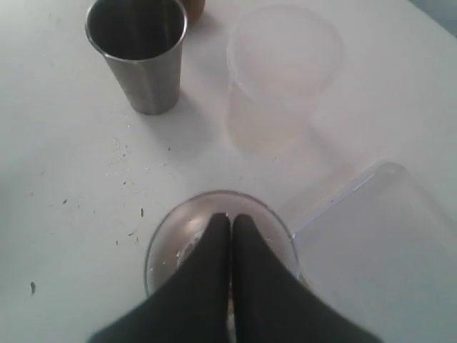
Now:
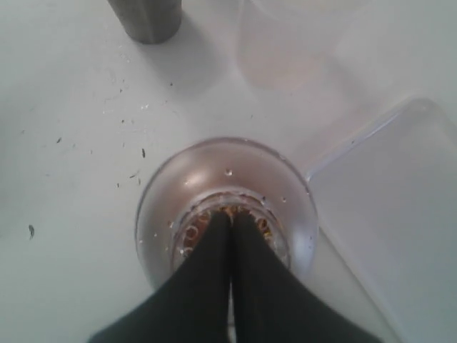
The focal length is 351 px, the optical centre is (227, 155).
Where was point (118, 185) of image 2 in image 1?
[117, 243]
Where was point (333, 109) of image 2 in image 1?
[314, 171]
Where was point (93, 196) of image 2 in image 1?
[94, 254]
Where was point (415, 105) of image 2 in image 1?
[386, 168]
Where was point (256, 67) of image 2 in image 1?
[245, 135]
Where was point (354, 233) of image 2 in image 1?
[339, 287]
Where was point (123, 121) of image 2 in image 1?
[124, 183]
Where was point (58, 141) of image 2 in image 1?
[64, 202]
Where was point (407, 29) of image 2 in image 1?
[374, 103]
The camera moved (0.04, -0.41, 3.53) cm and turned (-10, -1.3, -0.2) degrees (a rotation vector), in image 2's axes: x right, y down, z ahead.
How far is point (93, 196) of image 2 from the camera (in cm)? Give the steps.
In image 1: (94, 254)
Lens distortion: small
With the camera's turn undone = (94, 254) rotated by (10, 1.3, 0.2) degrees = (107, 189)
Disparity in x = 107 - 93 = 14 px
Pixels from centre = 107 - 227 = -120 px
Depth = (focal length × move right - pixels from centre × move ahead) / disparity = (351 × 0.04 - (-120) × 3.53) / 14 = (14.04 - (-423.6)) / 14 = 437.64 / 14 = 31.3 cm
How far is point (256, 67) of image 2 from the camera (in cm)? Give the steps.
In image 1: (245, 135)
Lens distortion: small
With the camera's turn undone = (245, 135) rotated by (10, 1.3, 0.2) degrees = (254, 72)
Disparity in y = 72 - 67 = 5 px, too small to triangulate
Depth ≈ 33.9 cm
